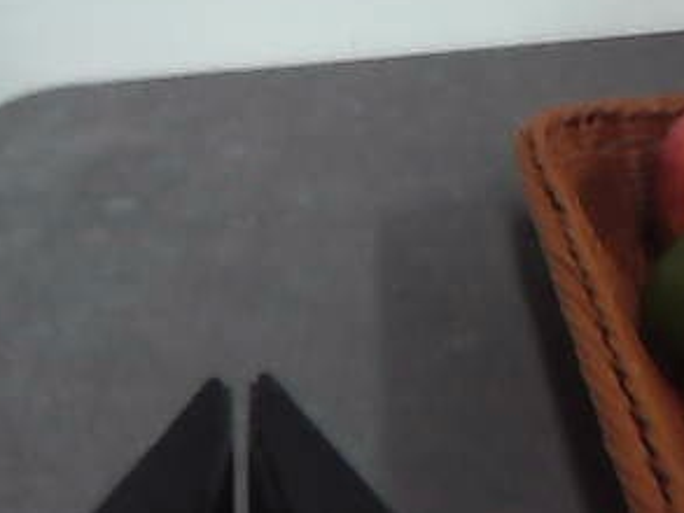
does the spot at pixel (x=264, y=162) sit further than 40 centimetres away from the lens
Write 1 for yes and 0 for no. 1
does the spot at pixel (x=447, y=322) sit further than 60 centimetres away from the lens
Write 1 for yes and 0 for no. 0
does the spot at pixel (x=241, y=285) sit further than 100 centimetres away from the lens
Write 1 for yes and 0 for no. 0
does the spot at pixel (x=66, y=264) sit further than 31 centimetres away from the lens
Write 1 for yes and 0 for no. 1
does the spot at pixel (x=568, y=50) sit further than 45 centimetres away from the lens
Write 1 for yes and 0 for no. 1
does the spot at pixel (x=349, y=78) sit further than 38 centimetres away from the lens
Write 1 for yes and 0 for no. 1
